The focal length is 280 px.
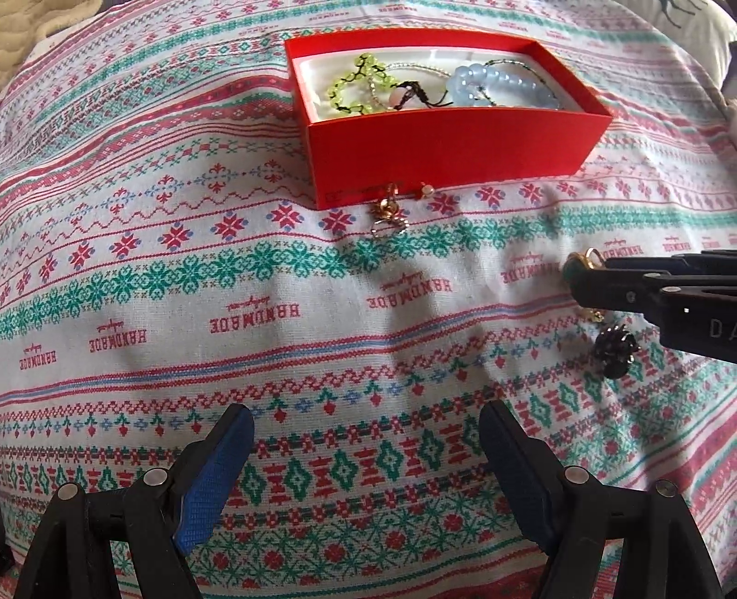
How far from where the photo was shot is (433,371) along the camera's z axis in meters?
0.139

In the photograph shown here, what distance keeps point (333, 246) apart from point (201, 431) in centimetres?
10.6

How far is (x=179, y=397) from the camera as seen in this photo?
124mm

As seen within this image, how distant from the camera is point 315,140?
126 mm

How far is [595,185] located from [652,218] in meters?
0.058

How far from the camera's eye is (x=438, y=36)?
0.535ft

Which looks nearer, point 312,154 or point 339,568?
point 339,568

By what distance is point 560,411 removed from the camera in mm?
130

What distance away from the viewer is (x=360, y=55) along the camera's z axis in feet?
0.535

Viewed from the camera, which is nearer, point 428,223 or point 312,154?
point 312,154

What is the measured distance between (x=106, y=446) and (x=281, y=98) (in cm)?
23.3

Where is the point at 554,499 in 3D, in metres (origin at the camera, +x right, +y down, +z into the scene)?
(0.044, 0.045, 0.062)

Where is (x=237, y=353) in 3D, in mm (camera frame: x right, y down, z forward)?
(-55, 18, 132)

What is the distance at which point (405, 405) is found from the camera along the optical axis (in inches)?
5.24

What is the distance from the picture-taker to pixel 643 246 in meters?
0.168

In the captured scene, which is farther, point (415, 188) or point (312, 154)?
point (415, 188)

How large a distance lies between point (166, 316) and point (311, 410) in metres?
0.078

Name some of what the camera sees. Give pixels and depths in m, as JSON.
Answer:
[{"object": "patterned tablecloth", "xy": [231, 323], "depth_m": 0.136}, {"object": "red box", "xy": [442, 143], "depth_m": 0.145}, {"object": "earring", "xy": [392, 212], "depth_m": 0.170}]
